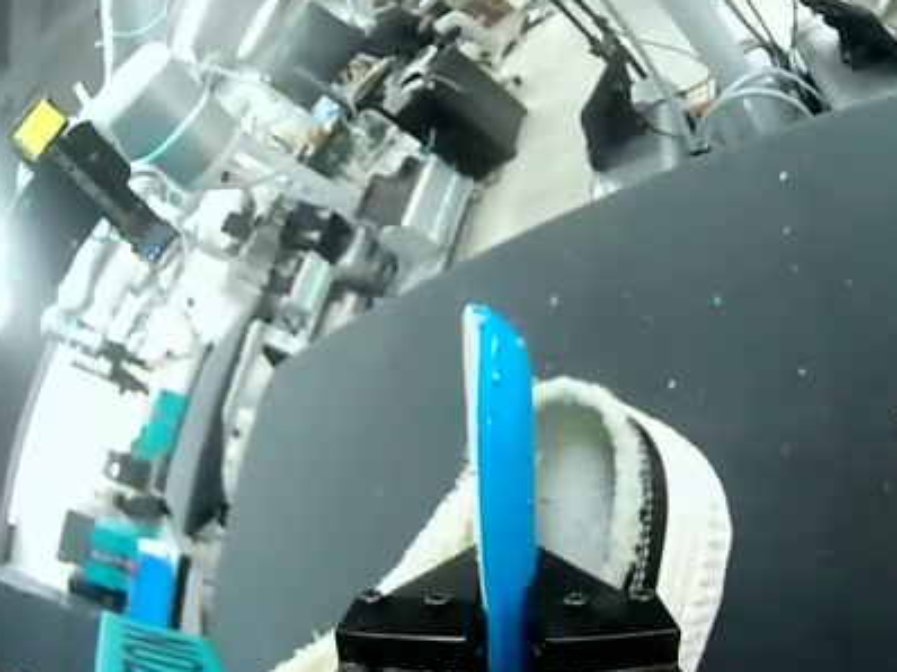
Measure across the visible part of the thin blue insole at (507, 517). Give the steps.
Real size ≈ 1.1 cm
Edges: (476, 520), (535, 516)
Size in pixels = √((535 - 476)² + (520 - 516)²) = 59 px
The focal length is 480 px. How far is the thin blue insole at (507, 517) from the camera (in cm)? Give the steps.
Distance = focal length × real size / size in pixels = 480 × 1.1 / 59 = 8.9 cm
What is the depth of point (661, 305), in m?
0.19
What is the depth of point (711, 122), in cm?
74.6
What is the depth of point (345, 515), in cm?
31.3
